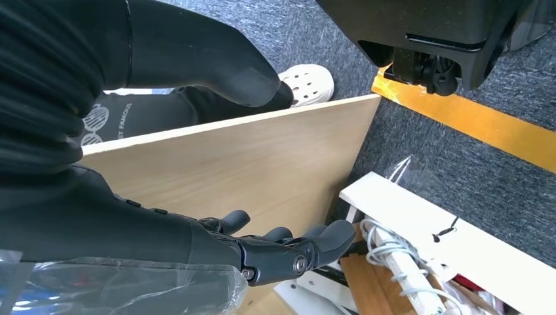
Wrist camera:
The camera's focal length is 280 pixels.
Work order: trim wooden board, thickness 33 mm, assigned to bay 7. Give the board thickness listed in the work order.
33 mm
0.3 m: is pixel 262,171 farther than that from the camera? Yes or no?
yes
Tell me how far into the scene the power strip at 406,276 sits, measured from the camera. I need it in m. Digits only.
0.463
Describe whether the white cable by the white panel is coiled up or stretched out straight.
The cable is loosely coiled and bunched up.
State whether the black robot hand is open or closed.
The robot hand is open, with its fingers extended.
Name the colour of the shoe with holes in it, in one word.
White
